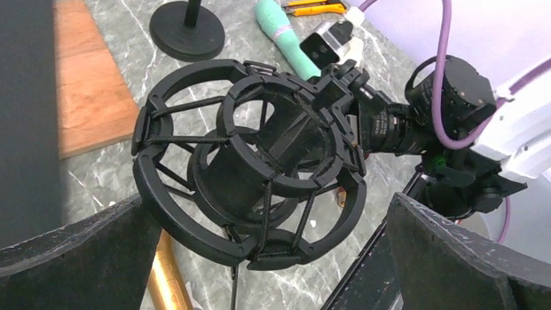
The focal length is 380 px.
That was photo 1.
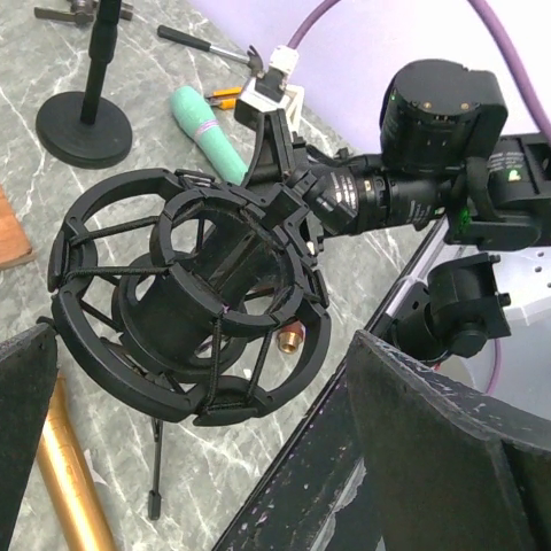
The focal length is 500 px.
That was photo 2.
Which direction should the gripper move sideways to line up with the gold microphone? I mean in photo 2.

left

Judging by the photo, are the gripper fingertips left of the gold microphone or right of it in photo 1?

right

